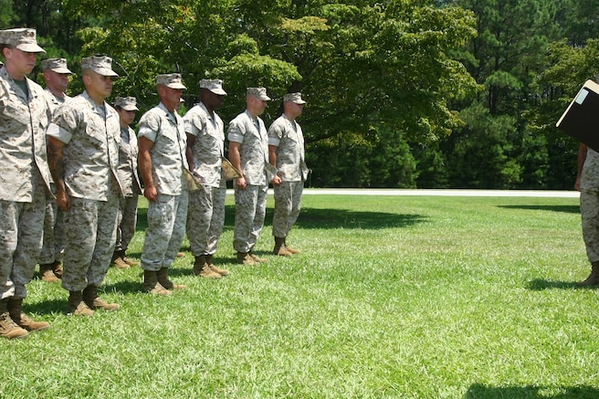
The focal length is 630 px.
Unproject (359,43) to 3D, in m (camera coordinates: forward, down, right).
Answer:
(16.57, -4.08, 1.59)

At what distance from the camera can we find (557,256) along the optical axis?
10066 mm

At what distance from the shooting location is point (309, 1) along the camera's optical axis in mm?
17219

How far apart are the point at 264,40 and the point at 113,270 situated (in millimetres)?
9427

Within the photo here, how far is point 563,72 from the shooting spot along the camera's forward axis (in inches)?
1050

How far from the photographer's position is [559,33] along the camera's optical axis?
48.5 meters

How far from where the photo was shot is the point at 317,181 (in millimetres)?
42956

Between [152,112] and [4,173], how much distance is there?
7.24 ft

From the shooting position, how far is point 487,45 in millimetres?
47276

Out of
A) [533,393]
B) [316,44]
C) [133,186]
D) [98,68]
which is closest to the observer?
[533,393]

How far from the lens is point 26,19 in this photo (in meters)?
33.4

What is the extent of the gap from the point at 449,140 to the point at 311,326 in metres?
43.9

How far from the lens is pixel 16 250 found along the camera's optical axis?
537 centimetres

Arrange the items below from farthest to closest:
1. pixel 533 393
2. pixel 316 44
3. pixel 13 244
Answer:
pixel 316 44 > pixel 13 244 > pixel 533 393

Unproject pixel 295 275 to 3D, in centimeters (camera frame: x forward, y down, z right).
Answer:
(806, 98, -4)

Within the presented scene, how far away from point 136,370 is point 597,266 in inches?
223

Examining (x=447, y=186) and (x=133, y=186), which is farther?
(x=447, y=186)

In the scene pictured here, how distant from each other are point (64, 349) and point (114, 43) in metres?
11.7

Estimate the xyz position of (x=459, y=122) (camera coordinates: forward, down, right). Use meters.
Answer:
(20.45, -2.54, 5.31)

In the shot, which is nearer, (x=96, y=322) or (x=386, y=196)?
(x=96, y=322)

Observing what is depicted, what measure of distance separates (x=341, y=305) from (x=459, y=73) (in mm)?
12611

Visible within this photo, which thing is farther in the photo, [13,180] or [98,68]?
[98,68]

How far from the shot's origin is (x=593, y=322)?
5.58m
